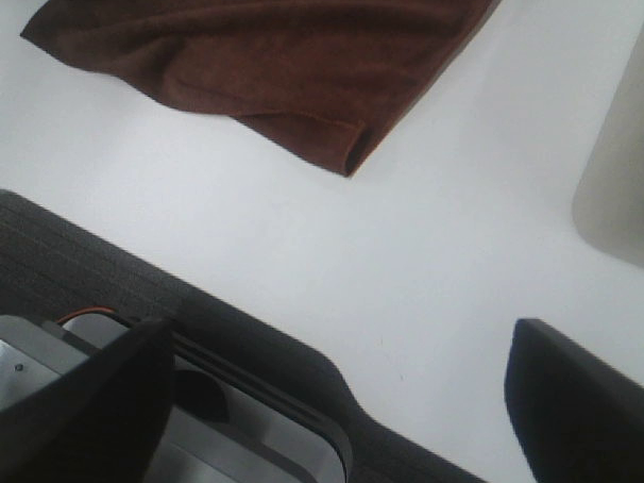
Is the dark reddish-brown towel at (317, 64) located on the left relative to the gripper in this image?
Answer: yep
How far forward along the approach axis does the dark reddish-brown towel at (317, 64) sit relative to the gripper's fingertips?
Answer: For the fingertips to be even with the dark reddish-brown towel at (317, 64), the arm must advance 356 mm.
